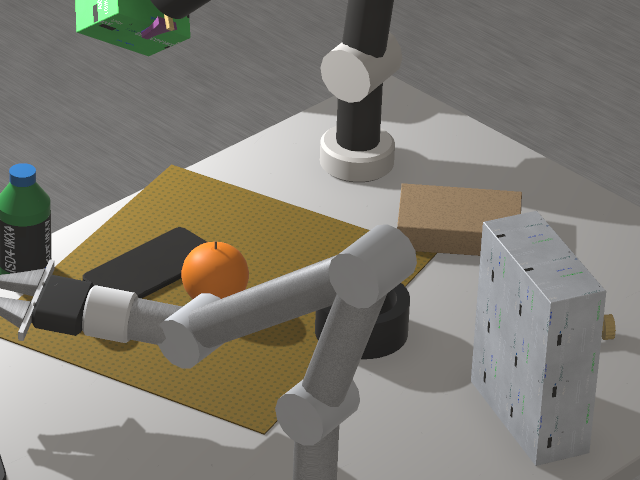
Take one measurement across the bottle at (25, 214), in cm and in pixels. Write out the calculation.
True span ≈ 12.6 cm
Opposite edges: (25, 271), (26, 164)
Apparent span = √((26 - 25)² + (271 - 164)²) = 107 px
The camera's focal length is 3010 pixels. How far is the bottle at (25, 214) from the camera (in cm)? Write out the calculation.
Depth = focal length × true span / apparent span = 3010 × 12.6 / 107 = 354.4 cm
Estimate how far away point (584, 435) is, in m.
3.215
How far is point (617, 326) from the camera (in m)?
3.432
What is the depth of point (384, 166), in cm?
366.5
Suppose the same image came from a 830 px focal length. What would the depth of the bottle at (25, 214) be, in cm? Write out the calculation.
Depth = focal length × true span / apparent span = 830 × 12.6 / 107 = 97.7 cm
